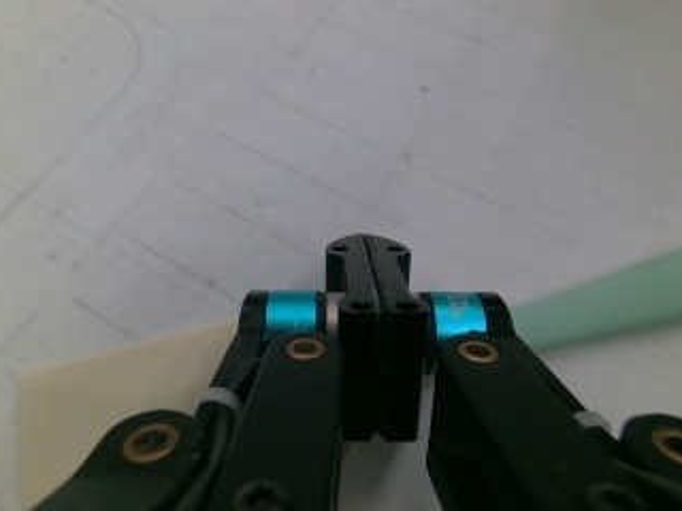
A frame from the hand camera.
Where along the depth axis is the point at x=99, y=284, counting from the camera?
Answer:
about 4.2 inches
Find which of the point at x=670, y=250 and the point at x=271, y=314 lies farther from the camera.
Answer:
the point at x=670, y=250
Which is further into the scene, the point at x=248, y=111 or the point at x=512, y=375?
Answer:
the point at x=248, y=111
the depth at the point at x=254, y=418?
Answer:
about 2.2 inches
